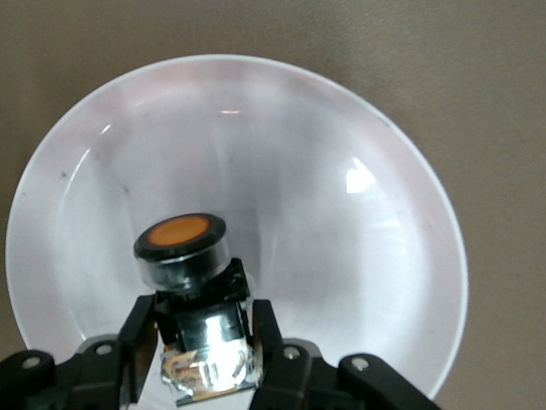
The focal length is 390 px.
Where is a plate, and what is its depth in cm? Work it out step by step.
Pixel: (343, 232)
Edge pixels: (15, 196), (461, 238)
Span in pixels = sqrt((461 - 15)^2 + (238 - 196)^2) = 448 px
True span: about 17.5 cm
Distance = focal length * true span / span in pixels = 390 * 17.5 / 448 = 15.2 cm
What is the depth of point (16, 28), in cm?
16.4
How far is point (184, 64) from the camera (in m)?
0.140
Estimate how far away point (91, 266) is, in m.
0.176
